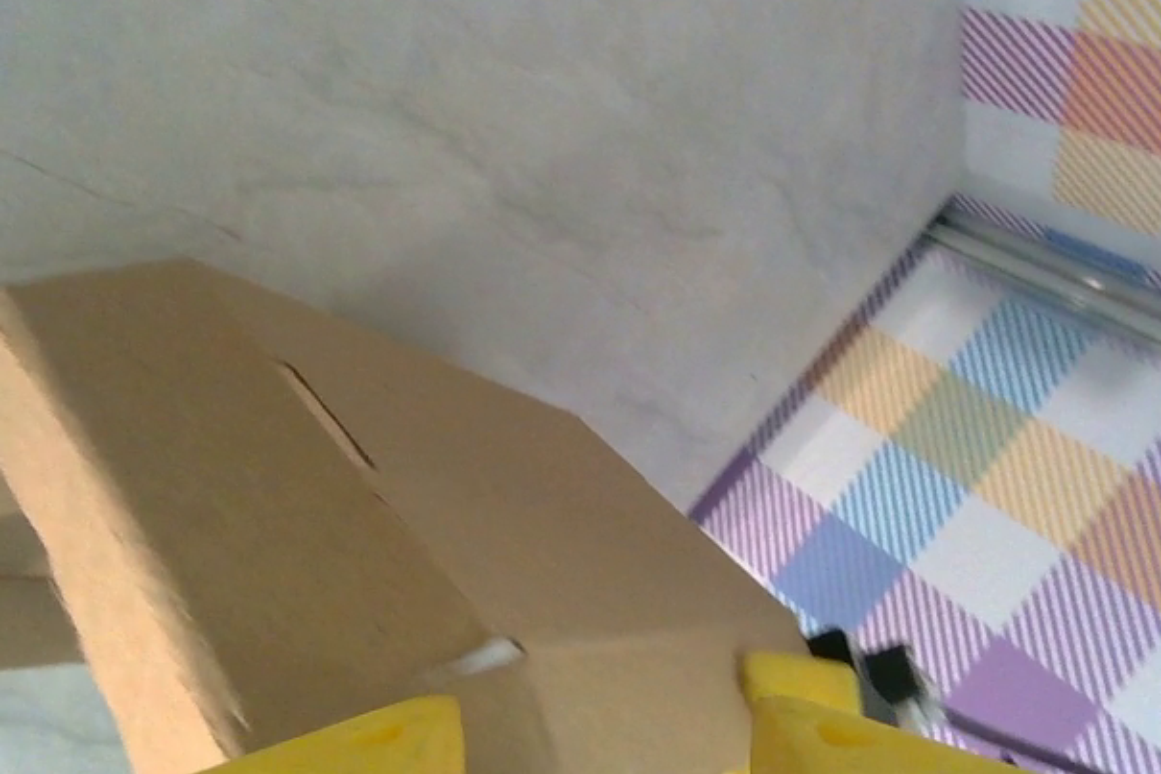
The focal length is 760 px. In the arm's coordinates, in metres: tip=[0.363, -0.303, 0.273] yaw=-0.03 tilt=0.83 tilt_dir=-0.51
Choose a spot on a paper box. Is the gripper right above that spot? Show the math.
Paper box: pixel (304, 525)
Spot straight below the gripper: (7, 127)
Error right in the image ≈ -0.006 m, after correcting for the viewing angle (in raw pixels, the point is right of the landing spot)
Error up in the image ≈ -0.024 m
Image right, in the arm's axes = (cos(yaw), sin(yaw)) = (cos(-0.03), sin(-0.03)) = (1.000, -0.030)
Image up, in the arm's axes = (-sin(yaw), cos(yaw)) = (0.030, 1.000)
Move = error right × image right + error up × image up = -0.006 × (1.000, -0.030) + (-0.024) × (0.030, 1.000) = (-0.007, -0.024) m
New position = tip + move = (0.363, -0.303) + (-0.007, -0.024) = (0.356, -0.327) m
Distance to move = √((-0.007)² + (-0.024)²) = 0.025 m
Lined up (within 0.02 m)? 0.025 ≥ 0.02, so no
